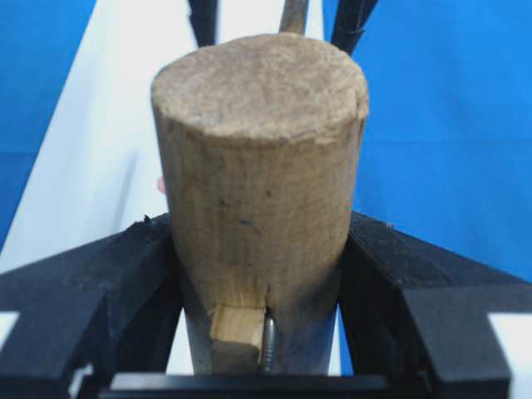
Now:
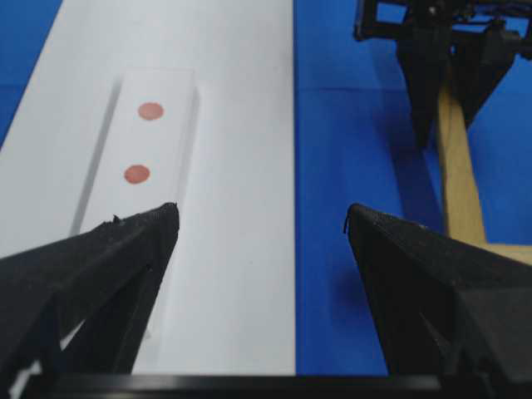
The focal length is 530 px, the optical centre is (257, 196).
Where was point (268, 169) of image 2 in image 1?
hidden
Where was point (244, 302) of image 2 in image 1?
out of view
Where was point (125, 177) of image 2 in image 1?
hidden
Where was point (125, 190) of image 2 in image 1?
hidden
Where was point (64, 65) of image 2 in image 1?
[77, 132]
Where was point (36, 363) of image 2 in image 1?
on the gripper
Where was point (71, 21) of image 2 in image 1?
[84, 81]
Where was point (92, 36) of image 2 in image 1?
[107, 97]
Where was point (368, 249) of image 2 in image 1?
on the gripper
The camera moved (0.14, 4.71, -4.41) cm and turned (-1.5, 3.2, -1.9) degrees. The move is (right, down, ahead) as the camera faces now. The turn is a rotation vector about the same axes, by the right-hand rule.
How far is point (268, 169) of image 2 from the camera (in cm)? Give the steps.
Same point in image 1: hidden, so can't triangulate
Depth ≈ 39.6 cm
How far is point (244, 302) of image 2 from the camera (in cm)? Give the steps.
Same point in image 1: out of view, so can't triangulate
Depth ≈ 33.4 cm
